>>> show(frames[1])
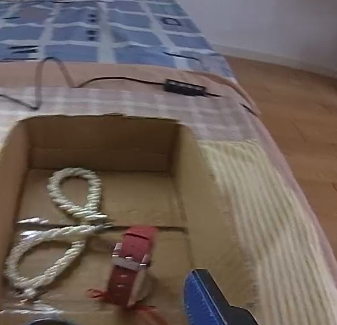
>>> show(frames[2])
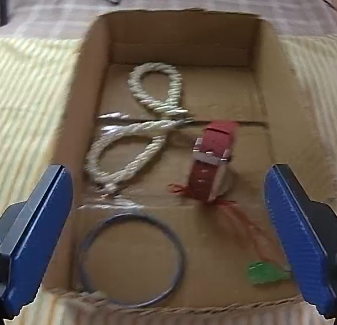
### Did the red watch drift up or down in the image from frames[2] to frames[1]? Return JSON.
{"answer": "down"}

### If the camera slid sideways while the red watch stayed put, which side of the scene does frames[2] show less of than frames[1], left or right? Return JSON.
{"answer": "right"}

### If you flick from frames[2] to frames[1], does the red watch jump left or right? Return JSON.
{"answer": "left"}

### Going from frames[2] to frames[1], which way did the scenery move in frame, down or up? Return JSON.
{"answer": "down"}

